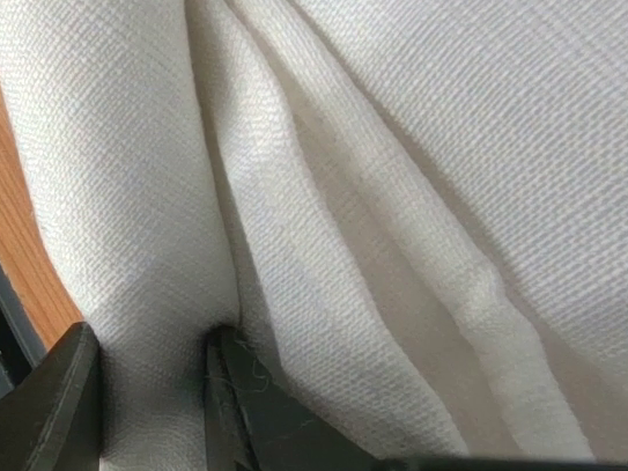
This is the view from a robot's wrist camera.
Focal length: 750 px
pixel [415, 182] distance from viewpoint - 4.4 inches
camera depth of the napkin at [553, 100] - 3.8 inches
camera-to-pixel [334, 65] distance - 4.5 inches
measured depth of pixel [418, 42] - 4.1 inches
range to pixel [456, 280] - 4.4 inches
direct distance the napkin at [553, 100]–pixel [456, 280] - 1.1 inches
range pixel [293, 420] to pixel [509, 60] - 2.0 inches
